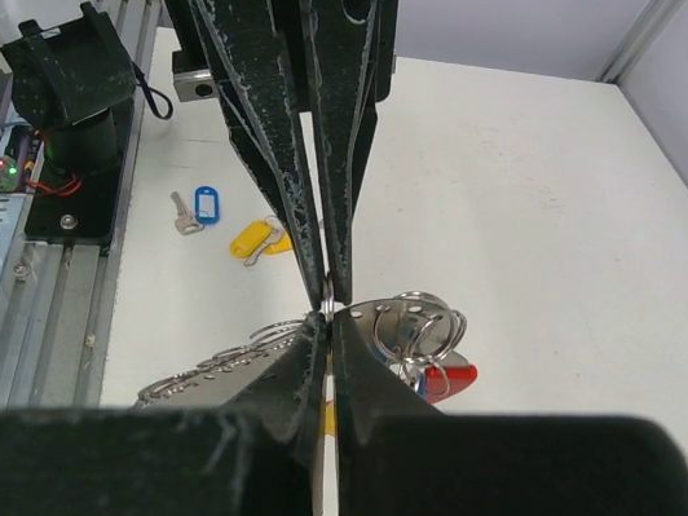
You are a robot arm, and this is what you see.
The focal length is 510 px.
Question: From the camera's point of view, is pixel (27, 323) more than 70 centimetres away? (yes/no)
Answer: no

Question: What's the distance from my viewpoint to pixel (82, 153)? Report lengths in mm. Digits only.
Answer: 442

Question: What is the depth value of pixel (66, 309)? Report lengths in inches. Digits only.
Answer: 15.6

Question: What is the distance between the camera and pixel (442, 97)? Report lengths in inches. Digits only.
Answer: 26.9

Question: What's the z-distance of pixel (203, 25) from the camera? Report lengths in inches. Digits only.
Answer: 5.3

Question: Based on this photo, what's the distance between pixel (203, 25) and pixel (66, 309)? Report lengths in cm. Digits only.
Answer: 33.7

